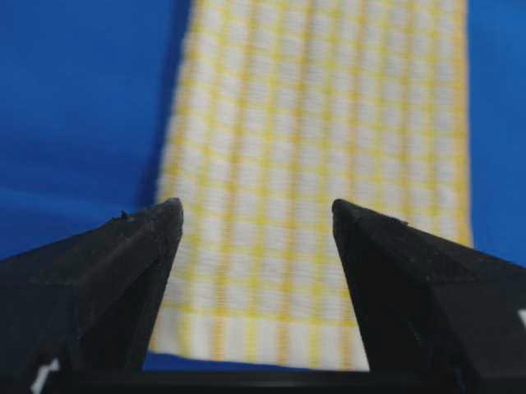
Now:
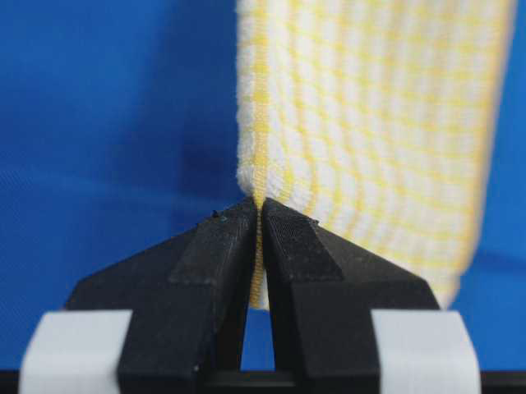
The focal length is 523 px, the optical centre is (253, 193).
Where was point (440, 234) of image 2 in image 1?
hidden
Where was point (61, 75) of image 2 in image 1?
out of view
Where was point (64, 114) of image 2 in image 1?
out of view
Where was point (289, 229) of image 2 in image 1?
on the gripper
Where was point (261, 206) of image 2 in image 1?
on the gripper
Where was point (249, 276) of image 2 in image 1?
on the gripper
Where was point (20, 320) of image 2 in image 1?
out of view
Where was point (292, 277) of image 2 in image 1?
on the gripper
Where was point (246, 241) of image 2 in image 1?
on the gripper
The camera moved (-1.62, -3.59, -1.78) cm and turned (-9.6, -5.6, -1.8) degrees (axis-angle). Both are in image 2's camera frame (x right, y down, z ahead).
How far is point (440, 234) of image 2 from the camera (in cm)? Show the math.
In image 1: hidden, so can't triangulate
Depth ≈ 23.9 cm
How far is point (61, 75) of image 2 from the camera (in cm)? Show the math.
In image 1: out of view, so can't triangulate
Depth ≈ 23.7 cm
